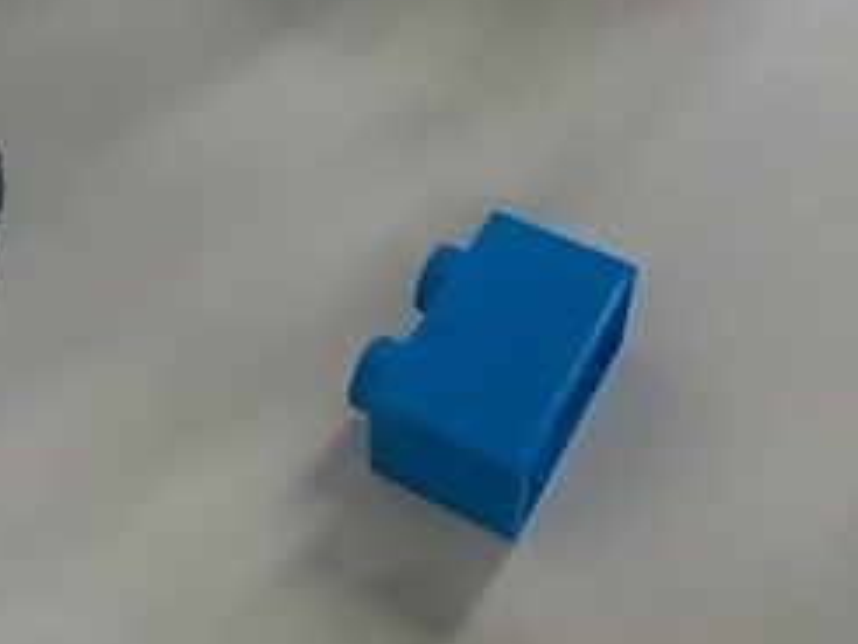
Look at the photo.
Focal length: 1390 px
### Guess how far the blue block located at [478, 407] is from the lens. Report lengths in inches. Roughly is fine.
~6in

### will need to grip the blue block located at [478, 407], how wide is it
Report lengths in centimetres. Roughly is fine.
~2cm

